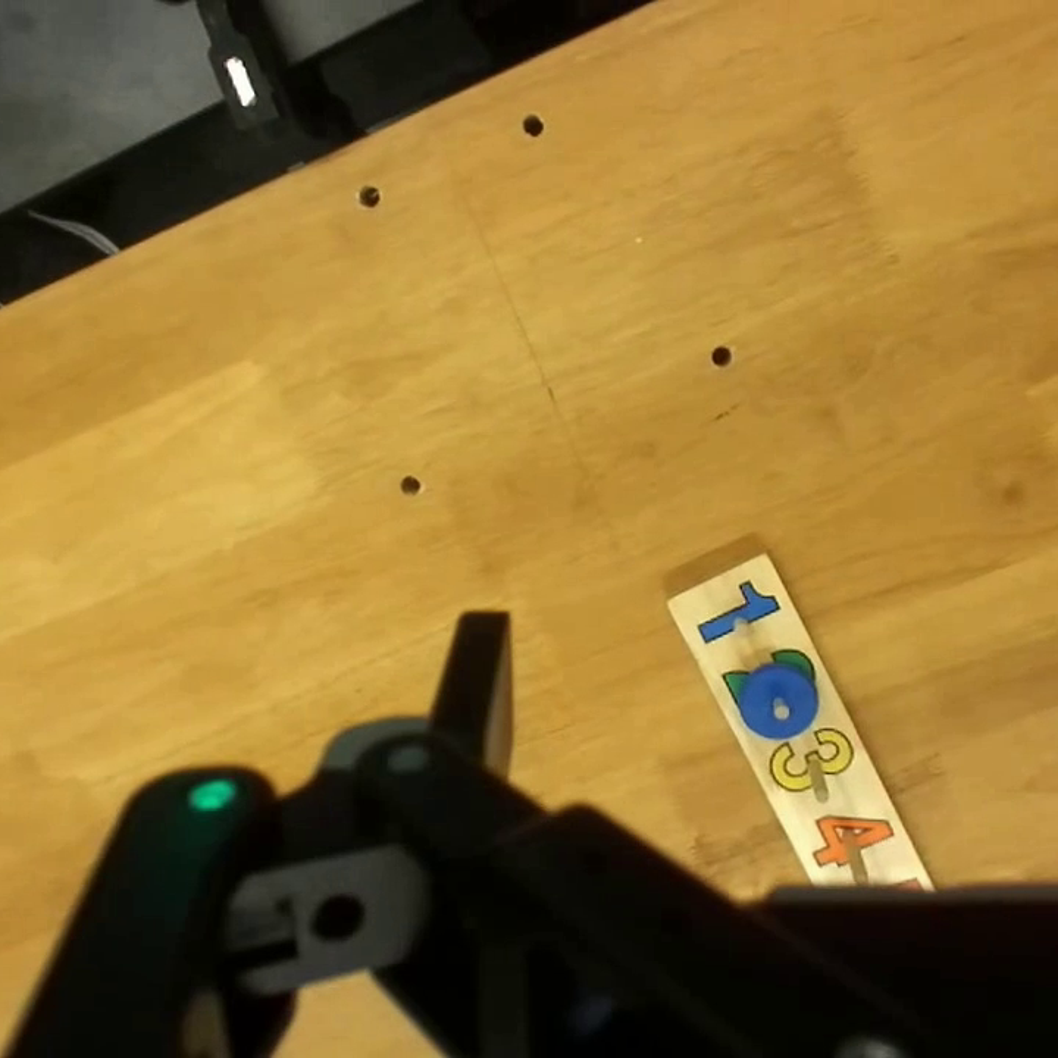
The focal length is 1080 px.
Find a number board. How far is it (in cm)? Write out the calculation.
Pixel: (738, 622)
Opposite edges: (751, 767), (849, 718)
Size in the image = sqrt((849 - 751)^2 + (767 - 718)^2) = 110 px
True size: about 5.3 cm
Depth = focal length * true size / size in the image = 1080 * 5.3 / 110 = 52.0 cm
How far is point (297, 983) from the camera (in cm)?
11.2
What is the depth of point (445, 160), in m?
0.48
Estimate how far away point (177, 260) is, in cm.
49.3
